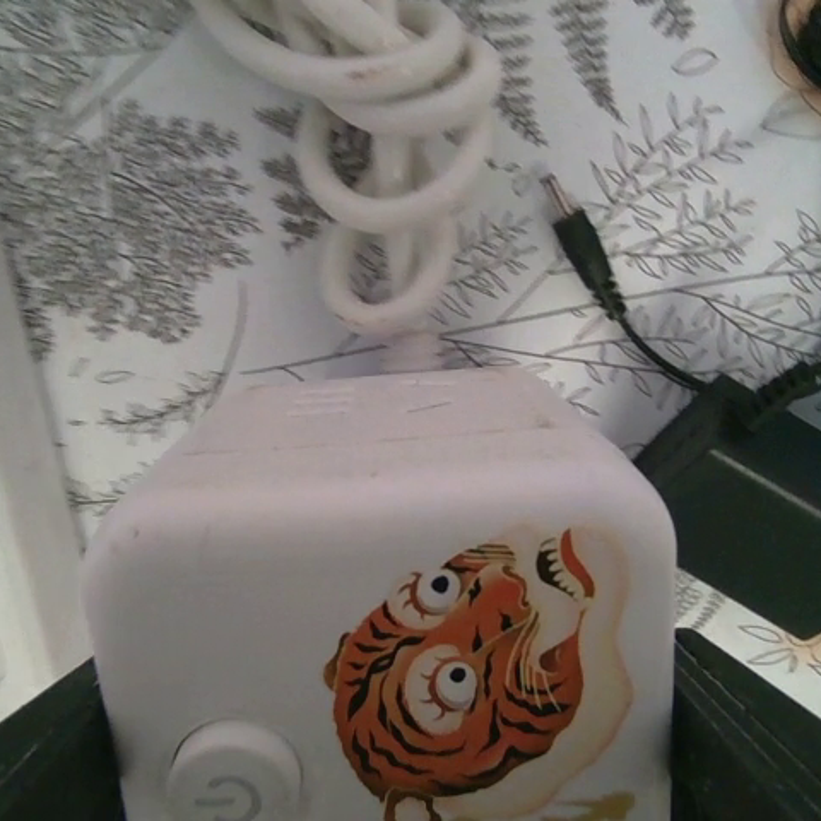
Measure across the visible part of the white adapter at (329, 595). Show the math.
Real size: about 5.6 cm
Opposite edges: (84, 595), (671, 595)
Apparent size = 671 - 84 = 587 px
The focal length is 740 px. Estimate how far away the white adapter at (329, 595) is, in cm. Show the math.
Distance from the camera = focal length * real size / apparent size = 740 * 5.6 / 587 = 7.1 cm
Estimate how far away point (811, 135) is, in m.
0.16
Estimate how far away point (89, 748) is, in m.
0.07
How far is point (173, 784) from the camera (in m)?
0.07
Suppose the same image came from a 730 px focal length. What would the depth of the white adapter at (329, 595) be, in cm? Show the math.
Distance from the camera = focal length * real size / apparent size = 730 * 5.6 / 587 = 7.0 cm
